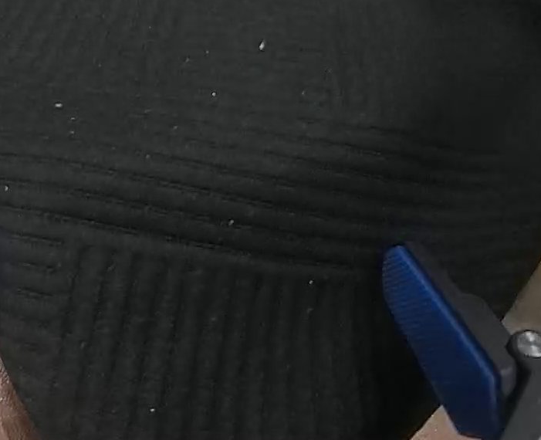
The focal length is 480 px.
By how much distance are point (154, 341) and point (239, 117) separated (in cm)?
7.2

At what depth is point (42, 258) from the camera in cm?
11.2

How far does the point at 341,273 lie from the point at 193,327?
47 millimetres

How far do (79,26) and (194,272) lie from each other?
0.303 ft

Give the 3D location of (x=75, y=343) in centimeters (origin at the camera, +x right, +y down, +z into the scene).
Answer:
(-4.7, 3.3, 10.9)

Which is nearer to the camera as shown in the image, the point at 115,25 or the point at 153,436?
the point at 153,436

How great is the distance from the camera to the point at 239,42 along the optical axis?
6.27 inches

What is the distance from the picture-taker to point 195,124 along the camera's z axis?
0.457 feet

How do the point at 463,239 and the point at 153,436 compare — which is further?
the point at 463,239

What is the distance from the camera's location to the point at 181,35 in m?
0.155

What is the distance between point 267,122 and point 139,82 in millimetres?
43

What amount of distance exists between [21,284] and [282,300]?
7.1 centimetres

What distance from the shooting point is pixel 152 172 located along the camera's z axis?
12.9cm

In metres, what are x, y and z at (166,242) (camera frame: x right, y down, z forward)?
(-0.028, 0.007, 0.127)

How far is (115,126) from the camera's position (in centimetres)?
13.1

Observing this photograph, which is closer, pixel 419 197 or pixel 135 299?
pixel 135 299

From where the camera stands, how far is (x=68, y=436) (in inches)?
4.06

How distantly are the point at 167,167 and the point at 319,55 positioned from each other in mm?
70

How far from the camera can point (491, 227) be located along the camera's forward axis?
0.164m

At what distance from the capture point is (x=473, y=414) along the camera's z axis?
3.09 inches

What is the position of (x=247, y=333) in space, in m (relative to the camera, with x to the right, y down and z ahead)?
(-0.005, 0.031, 0.129)
